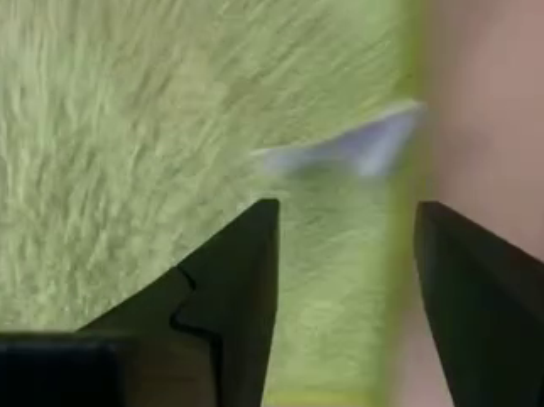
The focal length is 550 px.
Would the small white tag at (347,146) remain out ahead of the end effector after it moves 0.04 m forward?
no

